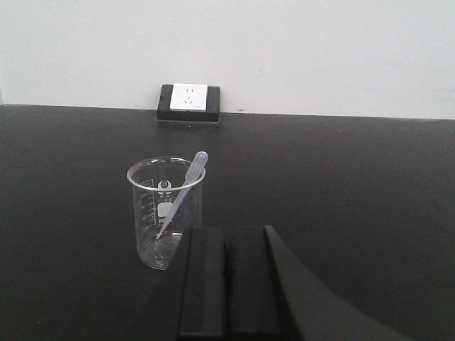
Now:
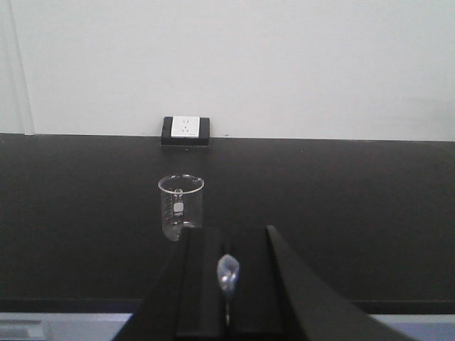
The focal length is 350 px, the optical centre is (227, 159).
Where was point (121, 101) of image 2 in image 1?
[109, 64]
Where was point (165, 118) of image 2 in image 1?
[163, 86]
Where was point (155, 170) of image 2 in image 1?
[143, 151]
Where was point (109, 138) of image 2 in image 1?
[94, 110]
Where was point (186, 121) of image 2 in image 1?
[190, 90]
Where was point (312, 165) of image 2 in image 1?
[358, 150]
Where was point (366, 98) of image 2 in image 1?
[426, 63]
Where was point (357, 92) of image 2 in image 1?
[415, 55]
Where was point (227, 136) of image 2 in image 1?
[242, 110]
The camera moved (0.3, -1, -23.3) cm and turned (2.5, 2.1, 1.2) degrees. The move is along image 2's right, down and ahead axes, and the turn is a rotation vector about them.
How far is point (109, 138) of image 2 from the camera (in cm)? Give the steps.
In image 1: (94, 110)
Lens distortion: small
With the camera's turn undone = (94, 110) rotated by (-2.5, -2.1, -1.2) degrees = (79, 128)
Disparity in x = 79 - 109 = -30 px
Pixels from centre = 79 - 227 = -148 px
Depth = (focal length × move right - pixels from centre × move ahead) / disparity = (350 × 0.3 - (-148) × (-23.3)) / (-30) = (105 - 3448.4) / (-30) = -3343.4 / (-30) = 111.4 cm
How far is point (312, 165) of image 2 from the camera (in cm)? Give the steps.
In image 1: (358, 150)
Lens distortion: small
With the camera's turn undone = (358, 150) rotated by (-2.5, -2.1, -1.2) degrees = (343, 163)
Disparity in x = 343 - 312 = 31 px
Pixels from centre = 343 - 227 = 116 px
Depth = (focal length × move right - pixels from centre × move ahead) / disparity = (350 × 0.3 - 116 × (-23.3)) / 31 = (105 - (-2702.8)) / 31 = 2807.8 / 31 = 90.6 cm
